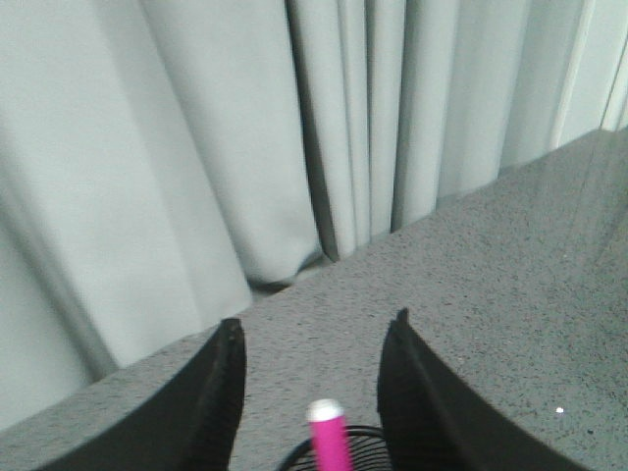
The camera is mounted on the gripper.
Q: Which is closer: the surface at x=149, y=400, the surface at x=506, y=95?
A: The surface at x=149, y=400.
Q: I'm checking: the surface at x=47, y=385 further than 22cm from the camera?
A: Yes.
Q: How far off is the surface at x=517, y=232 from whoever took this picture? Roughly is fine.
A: Approx. 51cm.
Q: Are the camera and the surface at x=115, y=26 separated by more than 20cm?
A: Yes.
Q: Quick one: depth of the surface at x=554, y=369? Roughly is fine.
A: Approx. 37cm.
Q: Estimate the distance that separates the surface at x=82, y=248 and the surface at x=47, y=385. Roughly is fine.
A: Approx. 11cm.
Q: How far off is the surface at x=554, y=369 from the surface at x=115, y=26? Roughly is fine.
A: Approx. 38cm.
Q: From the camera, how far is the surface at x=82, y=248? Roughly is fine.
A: Approx. 33cm.
